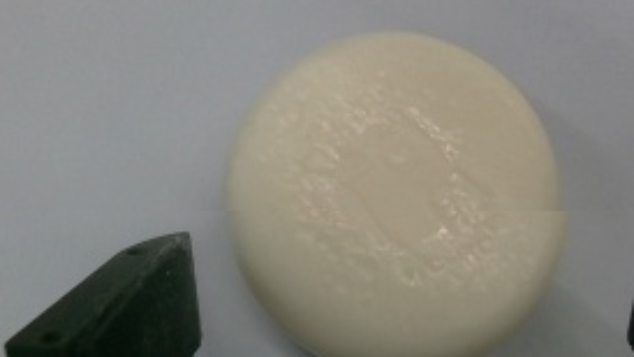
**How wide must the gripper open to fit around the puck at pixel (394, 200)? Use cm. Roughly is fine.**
In reality, the puck at pixel (394, 200) is 6 centimetres wide.

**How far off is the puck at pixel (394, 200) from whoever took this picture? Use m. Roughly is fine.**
Relative to the camera, the puck at pixel (394, 200) sits at a depth of 0.09 metres.

